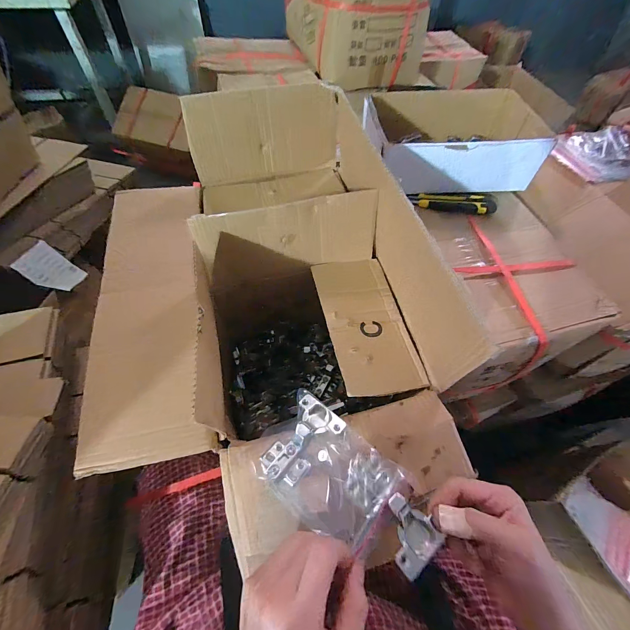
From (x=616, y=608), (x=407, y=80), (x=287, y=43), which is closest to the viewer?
(x=616, y=608)

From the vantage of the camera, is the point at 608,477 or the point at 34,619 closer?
the point at 34,619

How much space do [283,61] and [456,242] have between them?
83.7 cm

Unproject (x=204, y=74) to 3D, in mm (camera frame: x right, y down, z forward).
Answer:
(-342, -742, 935)

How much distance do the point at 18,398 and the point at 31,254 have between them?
1.231ft

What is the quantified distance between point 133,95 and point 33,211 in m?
1.374

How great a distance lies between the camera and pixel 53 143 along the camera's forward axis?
0.792 metres

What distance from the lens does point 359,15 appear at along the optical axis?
776 millimetres

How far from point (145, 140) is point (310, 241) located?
6.022 ft

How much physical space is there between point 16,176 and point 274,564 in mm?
914

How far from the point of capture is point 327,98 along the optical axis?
53.1 cm

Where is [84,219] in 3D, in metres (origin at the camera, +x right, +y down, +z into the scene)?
(-0.640, -0.265, 0.842)

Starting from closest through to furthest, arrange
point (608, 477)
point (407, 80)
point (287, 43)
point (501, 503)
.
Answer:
1. point (501, 503)
2. point (608, 477)
3. point (407, 80)
4. point (287, 43)

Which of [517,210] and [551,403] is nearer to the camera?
[517,210]

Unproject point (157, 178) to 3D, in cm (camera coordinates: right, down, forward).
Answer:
(-96.7, -84.2, 186.6)

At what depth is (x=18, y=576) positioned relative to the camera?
33.2 cm

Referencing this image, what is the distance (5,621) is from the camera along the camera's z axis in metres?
0.311

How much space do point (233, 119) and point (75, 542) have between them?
683 millimetres

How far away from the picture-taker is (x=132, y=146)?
1.706 metres

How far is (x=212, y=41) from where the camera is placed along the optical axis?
105.0cm

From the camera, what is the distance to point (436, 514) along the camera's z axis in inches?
10.74

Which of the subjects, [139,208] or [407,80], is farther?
[407,80]

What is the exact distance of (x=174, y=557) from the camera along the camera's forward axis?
0.392 m
